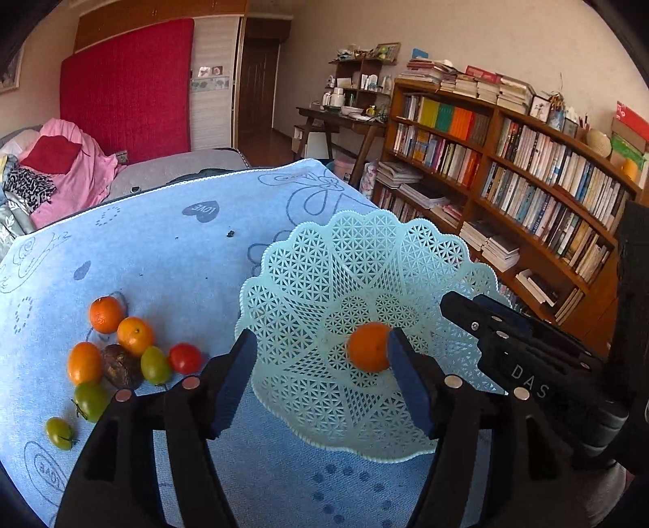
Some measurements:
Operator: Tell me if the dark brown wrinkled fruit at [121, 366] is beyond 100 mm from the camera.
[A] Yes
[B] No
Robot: [A]
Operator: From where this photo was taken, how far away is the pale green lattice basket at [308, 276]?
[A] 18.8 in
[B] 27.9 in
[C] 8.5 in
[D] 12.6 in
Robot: [C]
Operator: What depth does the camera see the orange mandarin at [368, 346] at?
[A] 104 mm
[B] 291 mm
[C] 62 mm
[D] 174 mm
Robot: [D]
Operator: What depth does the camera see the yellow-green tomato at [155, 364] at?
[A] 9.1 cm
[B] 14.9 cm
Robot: [B]
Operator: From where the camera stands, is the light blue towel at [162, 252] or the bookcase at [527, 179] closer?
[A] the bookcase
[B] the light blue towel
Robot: [B]
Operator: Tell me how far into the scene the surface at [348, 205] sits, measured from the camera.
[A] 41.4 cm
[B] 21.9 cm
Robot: [A]
